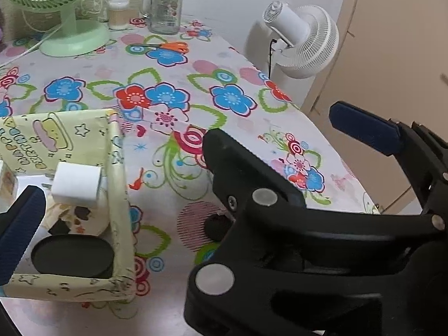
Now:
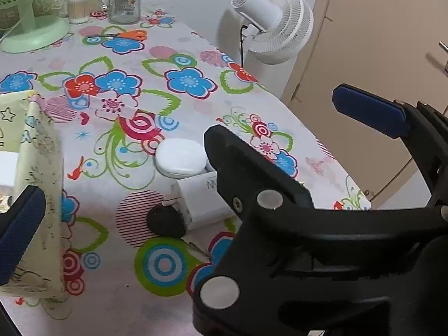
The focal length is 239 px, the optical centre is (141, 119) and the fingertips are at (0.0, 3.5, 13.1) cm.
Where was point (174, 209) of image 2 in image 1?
[227, 218]
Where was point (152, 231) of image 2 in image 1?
[208, 236]
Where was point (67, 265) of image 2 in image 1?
[134, 269]
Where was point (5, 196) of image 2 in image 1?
[72, 207]
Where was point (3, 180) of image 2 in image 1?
[82, 194]
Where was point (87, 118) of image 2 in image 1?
[144, 131]
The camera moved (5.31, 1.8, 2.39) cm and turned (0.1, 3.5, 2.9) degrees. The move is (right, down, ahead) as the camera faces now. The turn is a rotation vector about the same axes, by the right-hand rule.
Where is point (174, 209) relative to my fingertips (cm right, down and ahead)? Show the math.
Same point in image 1: (227, 218)
Lens distortion: too large to triangulate
Depth ≈ 21.4 cm
Right of the camera ≈ 3.1 cm
Down from the camera ≈ 8.5 cm
Offset = (right, down, depth) - fingertips = (3.1, 8.5, 21.4) - (0.0, 3.5, 13.1) = (3.1, 5.0, 8.3) cm
Between the fingers? no
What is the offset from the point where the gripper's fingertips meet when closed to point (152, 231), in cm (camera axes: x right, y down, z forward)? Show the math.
Same point in image 1: (208, 236)
Lens distortion: too large to triangulate
Depth ≈ 20.1 cm
Right of the camera ≈ 1.0 cm
Down from the camera ≈ 10.1 cm
Offset = (right, down, depth) - fingertips = (1.0, 10.1, 20.1) - (0.0, 3.5, 13.1) = (1.0, 6.6, 7.0) cm
Between the fingers? no
